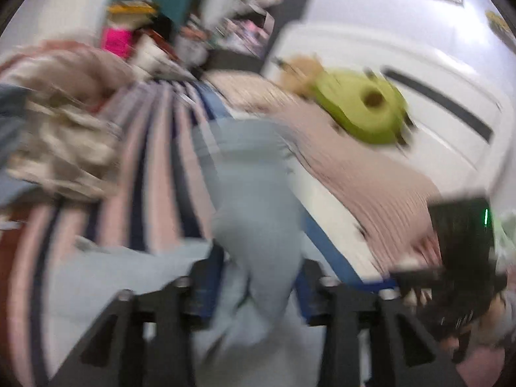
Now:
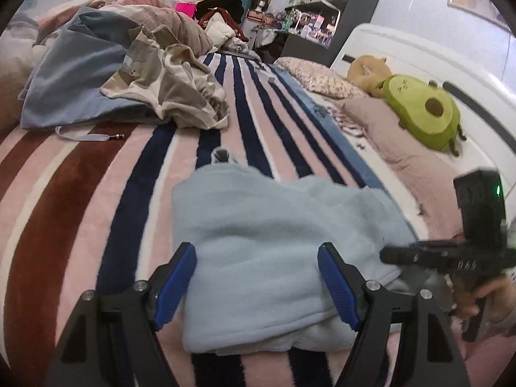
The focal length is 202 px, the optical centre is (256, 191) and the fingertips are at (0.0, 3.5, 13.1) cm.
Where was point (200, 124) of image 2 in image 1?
[79, 195]
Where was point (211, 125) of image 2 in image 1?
[91, 194]
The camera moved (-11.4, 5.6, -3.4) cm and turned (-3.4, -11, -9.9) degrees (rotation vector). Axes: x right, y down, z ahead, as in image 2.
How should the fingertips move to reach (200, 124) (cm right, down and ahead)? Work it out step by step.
Same point in image 1: (79, 195)
Lens distortion: too large to triangulate
Depth ≈ 27.9 cm
Right of the camera ≈ -8.4 cm
Down from the camera ≈ -10.0 cm
Offset = (right, down, depth) − fingertips = (-8.4, -10.0, 27.9) − (0.0, 3.5, 13.1) = (-8.4, -13.5, 14.8) cm
Would closing now pinch that exact spot? no
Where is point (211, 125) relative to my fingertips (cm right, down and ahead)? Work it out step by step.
Same point in image 1: (91, 194)
Lens distortion: too large to triangulate
Depth ≈ 28.9 cm
Right of the camera ≈ -6.9 cm
Down from the camera ≈ -10.0 cm
Offset = (right, down, depth) − fingertips = (-6.9, -10.0, 28.9) − (0.0, 3.5, 13.1) = (-6.9, -13.5, 15.8) cm
Would closing now pinch that exact spot? no
